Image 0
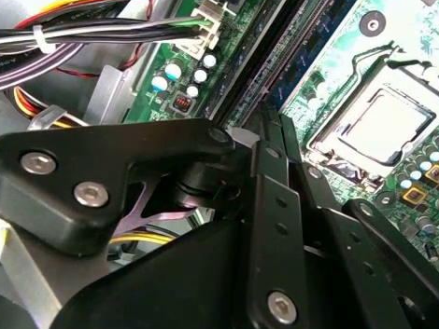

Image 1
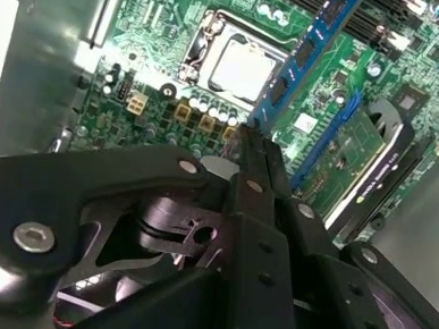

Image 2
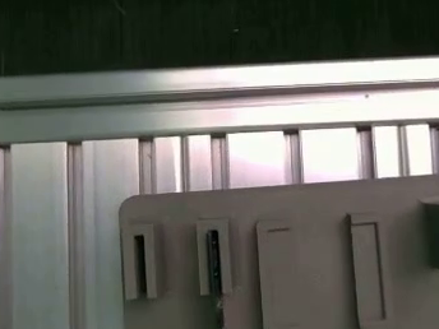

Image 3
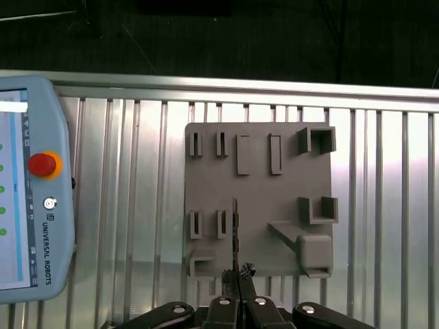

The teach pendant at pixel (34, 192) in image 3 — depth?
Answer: roughly 34.7 cm
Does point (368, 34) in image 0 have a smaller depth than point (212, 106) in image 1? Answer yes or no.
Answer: yes
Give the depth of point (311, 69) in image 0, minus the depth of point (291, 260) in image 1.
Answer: 6.5 cm
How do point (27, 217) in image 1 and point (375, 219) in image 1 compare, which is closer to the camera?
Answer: point (27, 217) in image 1
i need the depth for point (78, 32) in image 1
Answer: roughly 25.4 cm
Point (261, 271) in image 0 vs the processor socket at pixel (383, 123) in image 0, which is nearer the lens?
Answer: point (261, 271) in image 0
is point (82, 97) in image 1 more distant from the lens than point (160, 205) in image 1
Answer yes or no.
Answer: yes
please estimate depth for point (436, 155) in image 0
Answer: roughly 19.1 cm
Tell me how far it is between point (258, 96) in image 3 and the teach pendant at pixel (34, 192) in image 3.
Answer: roughly 33.0 cm
